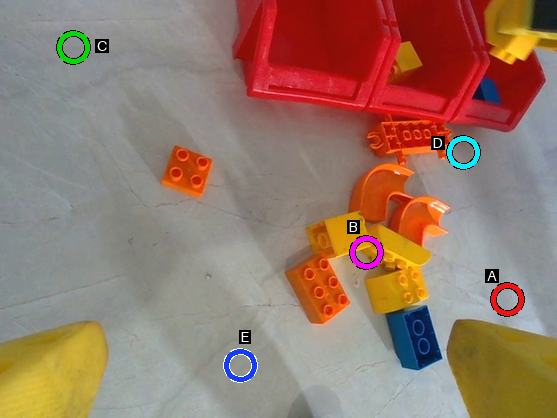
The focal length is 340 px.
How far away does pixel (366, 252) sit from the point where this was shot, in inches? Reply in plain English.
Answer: Estimated at 12.4 inches.
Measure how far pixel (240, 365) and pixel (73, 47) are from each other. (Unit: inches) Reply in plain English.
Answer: It comes to 10.6 inches.
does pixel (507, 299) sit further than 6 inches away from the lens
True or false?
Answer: true
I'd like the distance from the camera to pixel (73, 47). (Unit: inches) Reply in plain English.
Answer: It's about 10.1 inches away.
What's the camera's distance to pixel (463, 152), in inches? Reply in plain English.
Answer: The camera is 16.8 inches from pixel (463, 152).
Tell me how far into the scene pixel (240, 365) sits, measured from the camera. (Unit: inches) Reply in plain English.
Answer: It's 9.8 inches away.
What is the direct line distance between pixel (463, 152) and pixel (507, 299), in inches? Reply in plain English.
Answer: The distance is about 7.1 inches.
